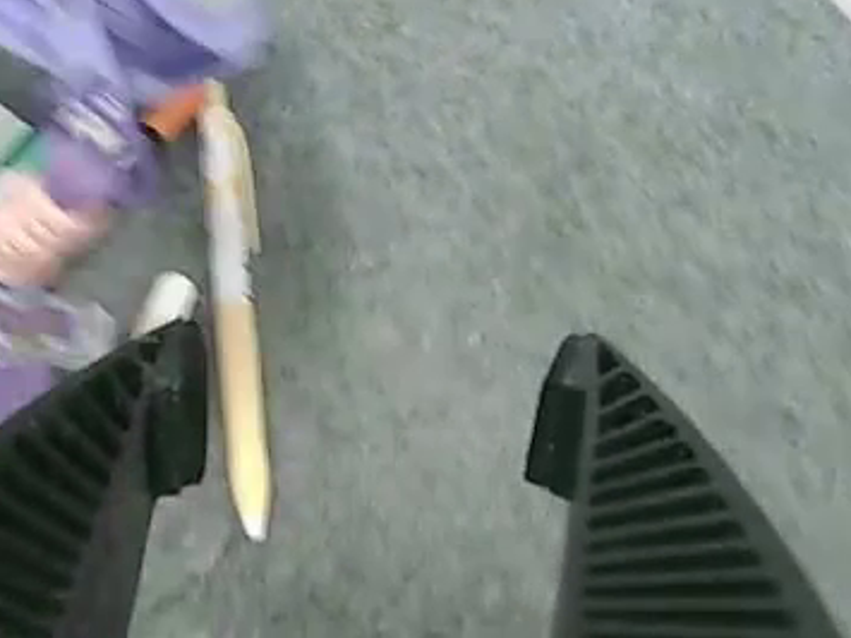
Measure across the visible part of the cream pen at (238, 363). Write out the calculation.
True size ≈ 14.2 cm
Edges: (223, 89), (249, 539)
Size in pixels = √((249 - 223)² + (539 - 89)²) = 451 px
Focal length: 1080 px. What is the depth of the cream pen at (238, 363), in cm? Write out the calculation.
Distance = focal length · true size / size in pixels = 1080 · 14.2 / 451 = 34.0 cm
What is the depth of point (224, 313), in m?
0.328
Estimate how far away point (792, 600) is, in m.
0.085
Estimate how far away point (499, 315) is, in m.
0.361
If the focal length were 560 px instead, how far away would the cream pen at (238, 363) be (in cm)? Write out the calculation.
Distance = focal length · true size / size in pixels = 560 · 14.2 / 451 = 17.6 cm
